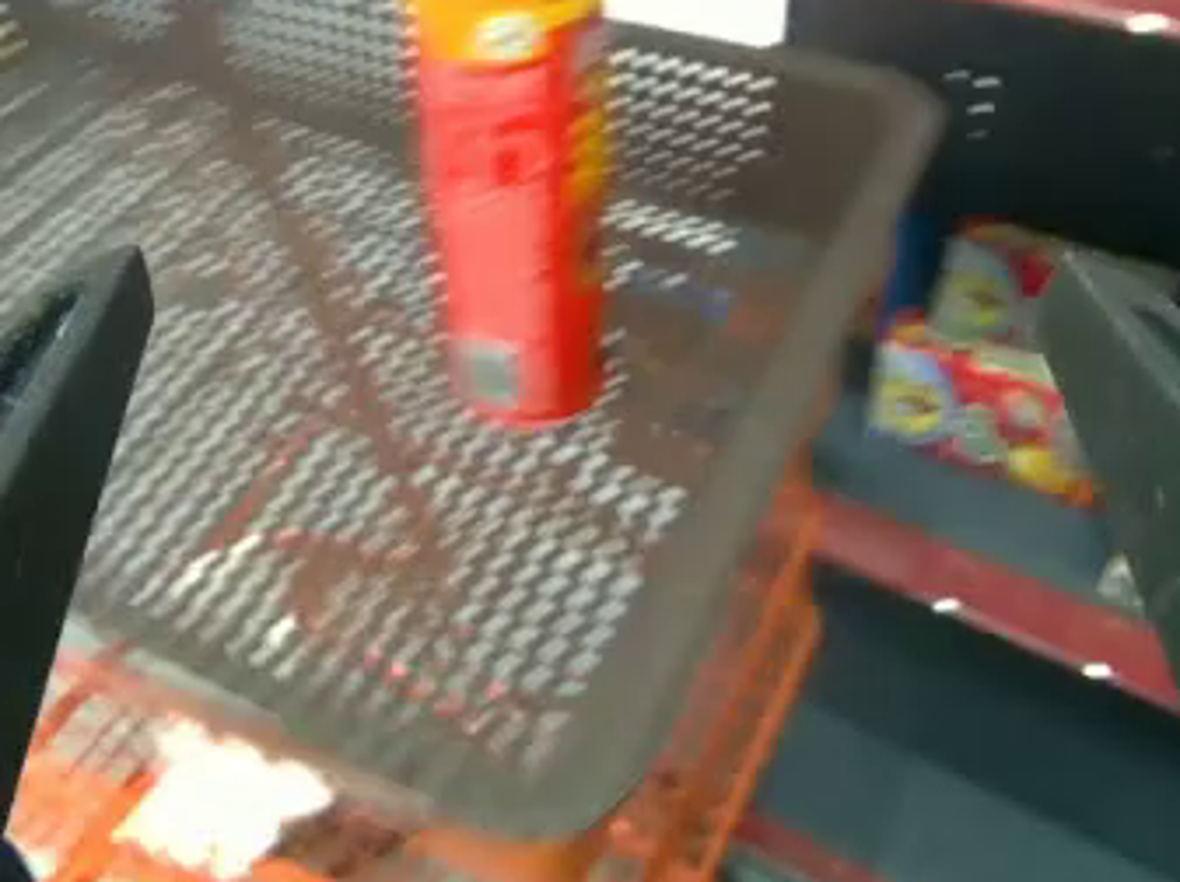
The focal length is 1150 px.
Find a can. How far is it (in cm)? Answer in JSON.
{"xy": [519, 127], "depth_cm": 33.1}
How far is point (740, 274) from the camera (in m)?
0.50
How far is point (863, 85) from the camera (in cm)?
46.4
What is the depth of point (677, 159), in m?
0.51
